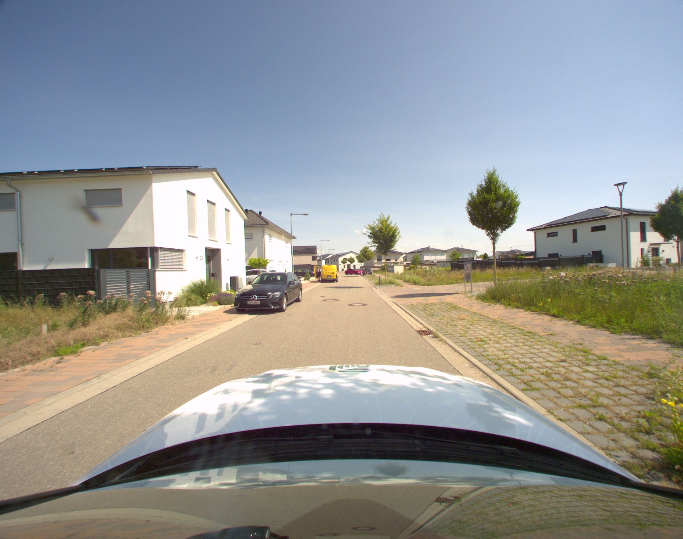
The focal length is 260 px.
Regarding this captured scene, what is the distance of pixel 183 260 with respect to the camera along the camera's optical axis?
1257 centimetres

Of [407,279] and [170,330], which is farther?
[407,279]

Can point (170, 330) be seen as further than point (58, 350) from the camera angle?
Yes

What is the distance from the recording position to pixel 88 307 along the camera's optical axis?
19.9 ft

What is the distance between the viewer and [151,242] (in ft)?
34.8

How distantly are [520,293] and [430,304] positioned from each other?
2941mm

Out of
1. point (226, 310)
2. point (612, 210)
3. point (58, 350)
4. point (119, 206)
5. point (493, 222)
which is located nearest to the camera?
point (58, 350)

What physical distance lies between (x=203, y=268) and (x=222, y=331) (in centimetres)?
913

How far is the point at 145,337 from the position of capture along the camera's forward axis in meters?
5.84

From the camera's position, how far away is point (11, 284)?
27.3 feet

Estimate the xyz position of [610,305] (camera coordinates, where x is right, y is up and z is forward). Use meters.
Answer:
(5.92, -0.83, 5.71)

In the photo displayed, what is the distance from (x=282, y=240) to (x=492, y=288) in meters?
25.1

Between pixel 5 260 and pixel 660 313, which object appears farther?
pixel 5 260

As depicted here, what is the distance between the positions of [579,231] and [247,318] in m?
41.9

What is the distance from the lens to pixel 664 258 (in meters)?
29.7

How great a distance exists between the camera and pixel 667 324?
4585mm

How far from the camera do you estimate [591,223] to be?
31.7 m

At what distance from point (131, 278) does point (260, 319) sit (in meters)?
5.59

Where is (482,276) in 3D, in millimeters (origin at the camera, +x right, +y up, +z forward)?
(11106, -655, 20772)

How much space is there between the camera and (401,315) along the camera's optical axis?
8.16 metres

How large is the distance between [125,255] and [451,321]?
19.5m

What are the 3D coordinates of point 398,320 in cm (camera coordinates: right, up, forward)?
(153, -151, 753)

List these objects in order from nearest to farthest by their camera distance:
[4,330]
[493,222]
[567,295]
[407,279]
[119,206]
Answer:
[4,330] → [567,295] → [119,206] → [493,222] → [407,279]
